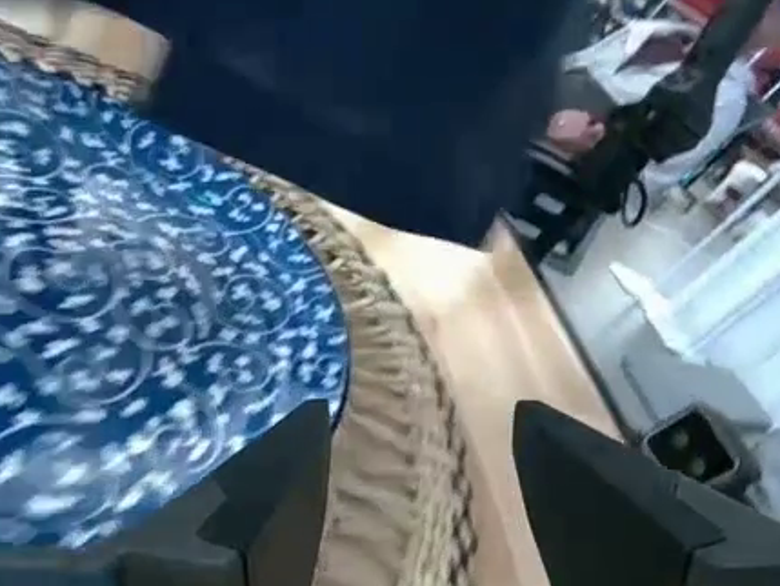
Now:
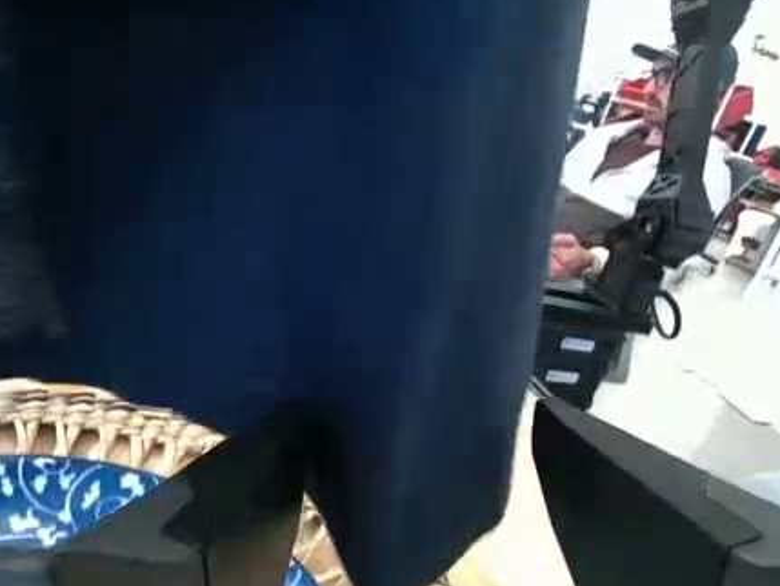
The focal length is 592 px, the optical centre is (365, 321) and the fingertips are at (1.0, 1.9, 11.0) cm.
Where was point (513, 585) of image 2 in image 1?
[448, 323]
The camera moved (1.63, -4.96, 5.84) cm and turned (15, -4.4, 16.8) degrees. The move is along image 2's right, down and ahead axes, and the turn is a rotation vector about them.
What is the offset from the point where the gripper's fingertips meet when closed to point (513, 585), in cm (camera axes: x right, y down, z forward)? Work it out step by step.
In image 1: (448, 323)
Lens distortion: small
With the camera's turn undone = (448, 323) rotated by (-15, 4.4, -16.8) degrees = (518, 448)
Parallax in y = 448 - 585 = -137 px
Pixels from centre = 448 - 321 = 127 px
Depth = (focal length * move down - pixels from centre * move ahead) / parallax = (592 * (-4.96) - 127 * 5.84) / (-137) = (-2936.32 - 741.68) / (-137) = -3678 / (-137) = 26.8 cm
Right of the camera = (x - centre x) * depth / focal length = (513 - 365) * 26.8 / 592 = 6.7 cm
Down from the camera = (y - centre y) * depth / focal length = (585 - 321) * 26.8 / 592 = 12.0 cm
Offset = (right, down, depth) - fingertips = (6.7, 12.0, 26.8) - (1.0, 1.9, 11.0) = (5.7, 10.1, 15.8) cm
Would closing now pinch that exact spot? no
